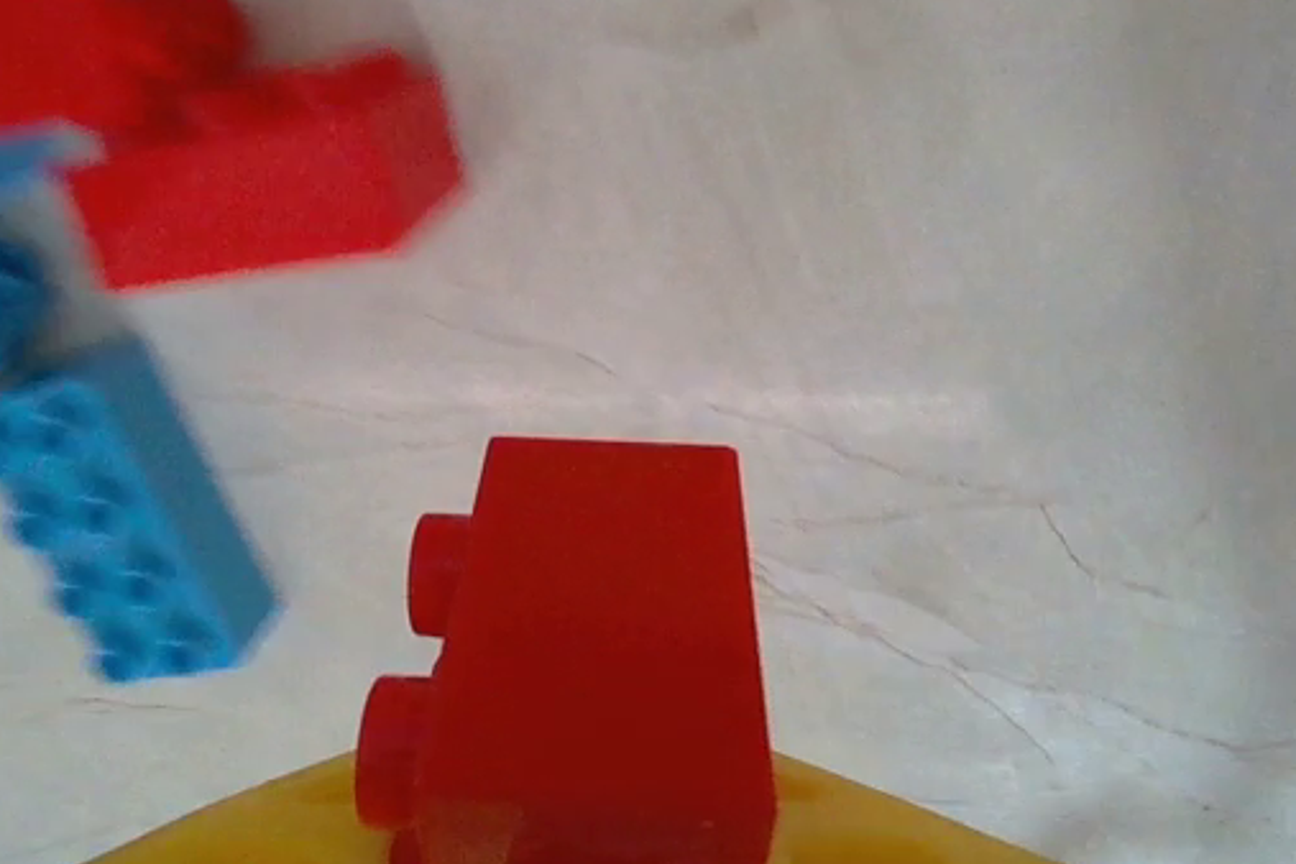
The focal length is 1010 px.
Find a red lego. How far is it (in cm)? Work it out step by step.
Pixel: (573, 788)
Opposite edges: (364, 732), (765, 732)
Span in pixels = 765 - 364 = 401 px
Real span ≈ 2.8 cm
Depth = focal length * real span / span in pixels = 1010 * 2.8 / 401 = 7.1 cm
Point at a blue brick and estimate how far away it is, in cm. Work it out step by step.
Pixel: (90, 451)
Opposite edges: (42, 374), (197, 671)
Span in pixels = sqrt((197 - 42)^2 + (671 - 374)^2) = 335 px
Real span ≈ 6.2 cm
Depth = focal length * real span / span in pixels = 1010 * 6.2 / 335 = 18.7 cm
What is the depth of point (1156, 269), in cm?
14.1
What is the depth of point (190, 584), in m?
0.185
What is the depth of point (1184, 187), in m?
0.136
